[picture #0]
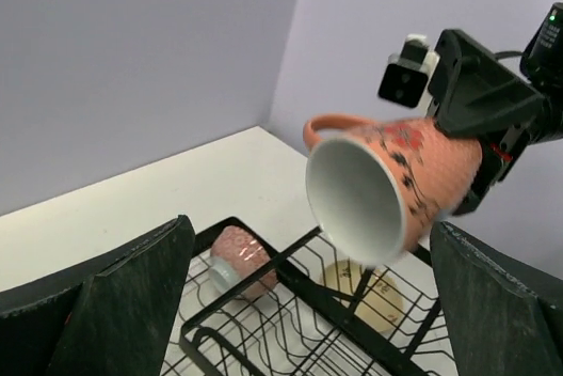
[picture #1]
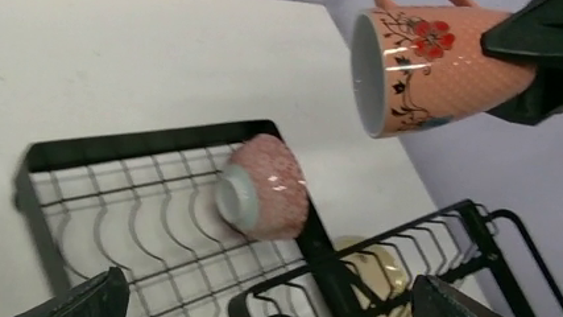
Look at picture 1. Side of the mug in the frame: right.
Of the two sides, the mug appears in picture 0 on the right.
